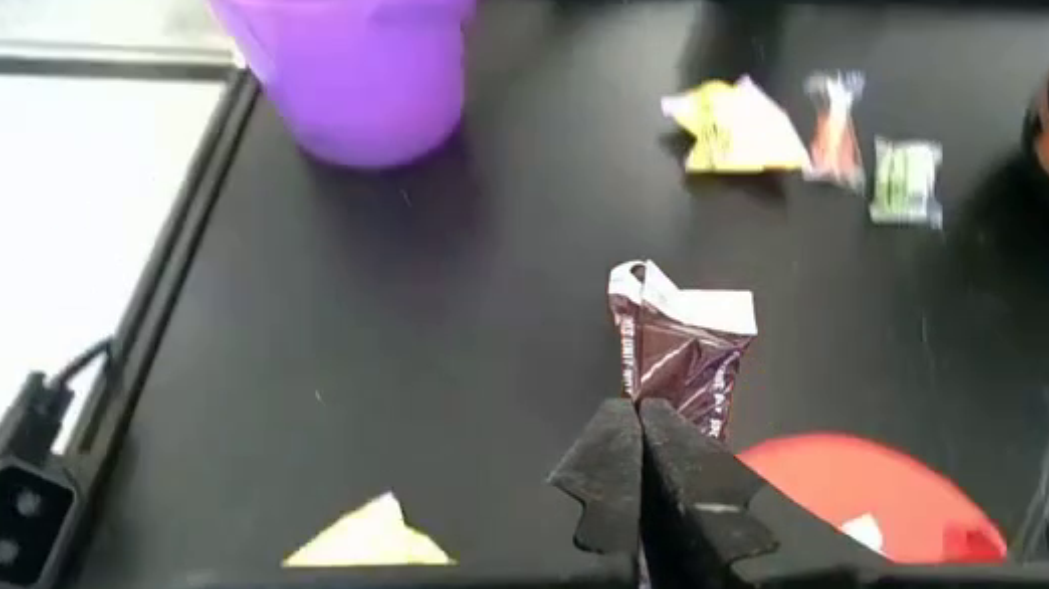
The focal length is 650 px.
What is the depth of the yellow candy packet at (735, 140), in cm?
40.1
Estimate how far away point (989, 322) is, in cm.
34.1
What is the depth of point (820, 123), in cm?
40.8
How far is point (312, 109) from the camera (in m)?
0.35
